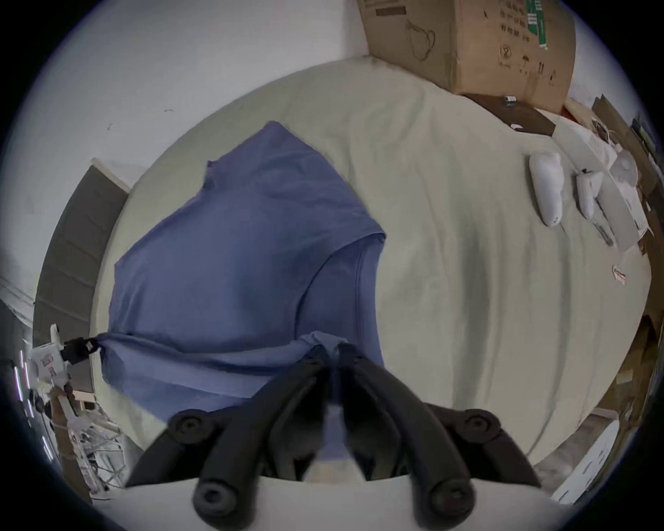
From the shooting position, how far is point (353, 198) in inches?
7.62

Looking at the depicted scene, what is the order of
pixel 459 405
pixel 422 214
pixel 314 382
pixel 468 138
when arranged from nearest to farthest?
pixel 314 382
pixel 459 405
pixel 422 214
pixel 468 138

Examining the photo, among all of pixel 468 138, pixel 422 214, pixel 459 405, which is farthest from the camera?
pixel 468 138

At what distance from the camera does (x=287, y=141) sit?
0.256m

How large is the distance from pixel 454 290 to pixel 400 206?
9.5 cm

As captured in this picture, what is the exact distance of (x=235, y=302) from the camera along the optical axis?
0.185 m

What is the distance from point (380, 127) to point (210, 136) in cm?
51.2

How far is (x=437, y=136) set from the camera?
0.209 meters

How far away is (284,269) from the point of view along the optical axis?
7.30 inches

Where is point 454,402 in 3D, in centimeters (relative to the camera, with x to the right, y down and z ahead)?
(9.6, 10.7, 10.9)

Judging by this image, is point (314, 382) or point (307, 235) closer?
point (314, 382)

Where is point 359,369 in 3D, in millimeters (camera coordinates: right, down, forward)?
(12, 45, 77)

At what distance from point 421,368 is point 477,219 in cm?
14.9

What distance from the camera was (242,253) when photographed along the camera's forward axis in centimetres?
20.4

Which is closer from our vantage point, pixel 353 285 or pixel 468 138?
pixel 353 285

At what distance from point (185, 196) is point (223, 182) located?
14.6 cm

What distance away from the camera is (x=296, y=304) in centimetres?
17.1

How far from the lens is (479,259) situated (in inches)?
5.73

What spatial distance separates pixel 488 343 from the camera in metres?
0.118

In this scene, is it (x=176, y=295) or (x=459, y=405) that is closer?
(x=459, y=405)

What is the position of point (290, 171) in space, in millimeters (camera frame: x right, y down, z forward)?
(-52, -118, 224)

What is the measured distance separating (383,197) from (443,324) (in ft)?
0.439

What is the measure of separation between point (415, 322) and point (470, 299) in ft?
0.172
